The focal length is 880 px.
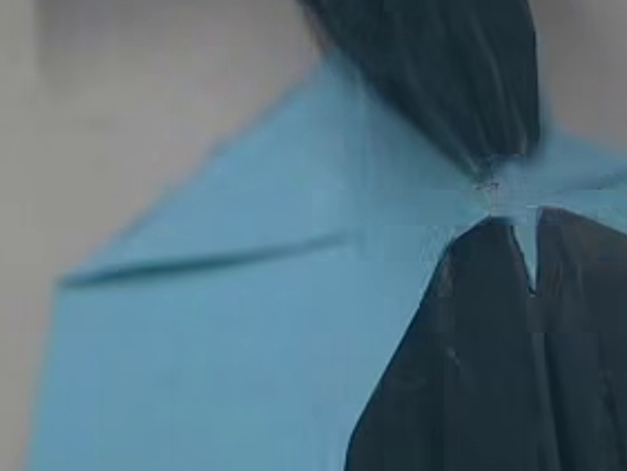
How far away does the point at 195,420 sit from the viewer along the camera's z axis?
0.112m

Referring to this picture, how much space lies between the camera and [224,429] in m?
0.111

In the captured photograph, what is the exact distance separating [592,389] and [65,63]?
0.372 feet

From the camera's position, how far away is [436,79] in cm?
11.4

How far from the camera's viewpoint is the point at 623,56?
132 mm

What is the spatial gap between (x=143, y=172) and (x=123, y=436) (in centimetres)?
4.1

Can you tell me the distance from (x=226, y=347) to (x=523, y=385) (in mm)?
57

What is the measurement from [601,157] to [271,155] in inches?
1.91

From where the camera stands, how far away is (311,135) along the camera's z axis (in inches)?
5.19

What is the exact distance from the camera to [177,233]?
128 millimetres

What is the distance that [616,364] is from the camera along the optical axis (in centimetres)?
6.6

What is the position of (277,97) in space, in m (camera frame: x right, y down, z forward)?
(-0.005, -0.022, 0.138)

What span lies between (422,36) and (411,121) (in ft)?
0.050

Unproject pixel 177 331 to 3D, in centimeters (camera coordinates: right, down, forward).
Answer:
(-1.7, 1.2, 12.0)

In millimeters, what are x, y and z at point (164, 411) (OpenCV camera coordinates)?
(-18, 21, 114)

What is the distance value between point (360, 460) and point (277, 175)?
0.220 feet

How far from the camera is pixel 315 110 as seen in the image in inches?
5.29

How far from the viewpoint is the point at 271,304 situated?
0.385 ft

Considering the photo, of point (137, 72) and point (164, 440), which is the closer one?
point (164, 440)
